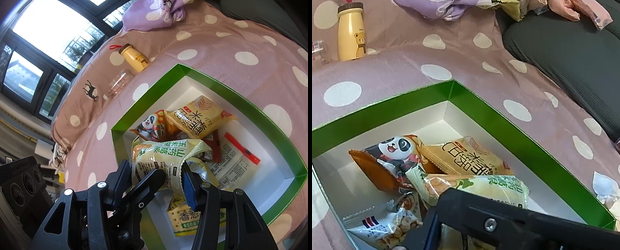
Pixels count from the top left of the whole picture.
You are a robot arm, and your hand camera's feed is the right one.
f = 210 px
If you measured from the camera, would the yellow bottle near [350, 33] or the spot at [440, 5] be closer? The yellow bottle near [350, 33]
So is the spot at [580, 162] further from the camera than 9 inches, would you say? Yes
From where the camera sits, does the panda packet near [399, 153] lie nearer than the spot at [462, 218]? No
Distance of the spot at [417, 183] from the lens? Approximately 122 millimeters
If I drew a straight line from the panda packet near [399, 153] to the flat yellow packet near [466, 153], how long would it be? Approximately 70 millimeters
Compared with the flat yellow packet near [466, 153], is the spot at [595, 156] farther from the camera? Yes
